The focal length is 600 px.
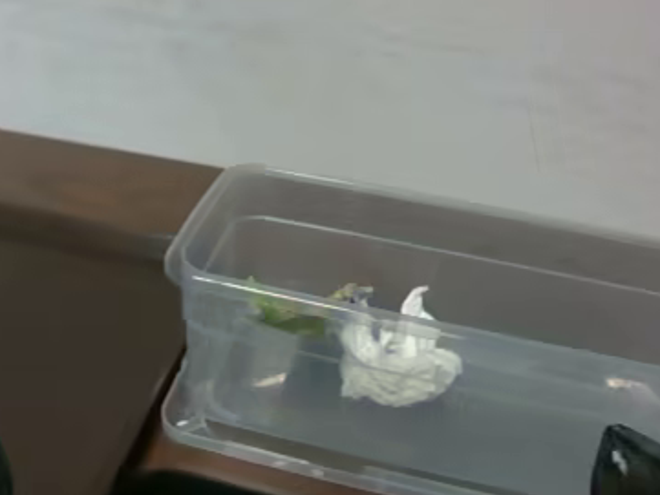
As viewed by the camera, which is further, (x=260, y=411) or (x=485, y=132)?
(x=485, y=132)

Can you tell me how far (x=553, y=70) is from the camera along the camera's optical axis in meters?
0.547

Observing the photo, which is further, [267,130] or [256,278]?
[267,130]

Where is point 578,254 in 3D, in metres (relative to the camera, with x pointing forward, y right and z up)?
(0.369, 0.150, -0.005)

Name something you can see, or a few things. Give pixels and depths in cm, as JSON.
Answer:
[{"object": "white wall", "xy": [443, 50], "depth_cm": 55.0}]

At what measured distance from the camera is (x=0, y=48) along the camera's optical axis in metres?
0.594

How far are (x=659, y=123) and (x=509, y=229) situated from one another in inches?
11.13

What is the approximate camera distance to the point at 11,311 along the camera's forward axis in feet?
1.211

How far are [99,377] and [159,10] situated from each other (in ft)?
1.246

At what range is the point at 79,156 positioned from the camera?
60.1 centimetres

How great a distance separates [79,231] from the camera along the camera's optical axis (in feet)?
1.498

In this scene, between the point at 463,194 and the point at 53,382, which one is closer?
the point at 53,382

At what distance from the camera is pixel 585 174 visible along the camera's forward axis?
1.915 ft

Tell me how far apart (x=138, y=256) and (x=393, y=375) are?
254mm

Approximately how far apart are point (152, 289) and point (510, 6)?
1.264 ft

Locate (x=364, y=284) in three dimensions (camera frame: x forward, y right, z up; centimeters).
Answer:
(38.7, 2.2, -2.4)

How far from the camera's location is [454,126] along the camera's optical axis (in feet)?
1.897

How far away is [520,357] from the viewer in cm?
26.1
